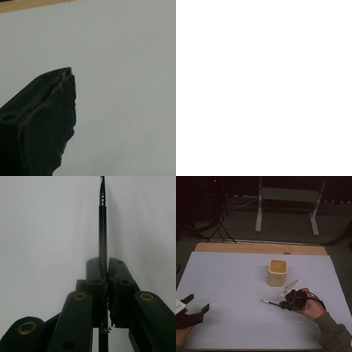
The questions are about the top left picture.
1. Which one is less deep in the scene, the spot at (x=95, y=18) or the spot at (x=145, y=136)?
The spot at (x=145, y=136).
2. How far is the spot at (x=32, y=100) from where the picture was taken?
0.079m.
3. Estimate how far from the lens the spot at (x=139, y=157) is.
0.195m.
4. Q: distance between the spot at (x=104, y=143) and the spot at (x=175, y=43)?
0.167m.
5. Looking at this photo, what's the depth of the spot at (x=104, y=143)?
0.211m.
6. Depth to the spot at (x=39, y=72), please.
0.295m.
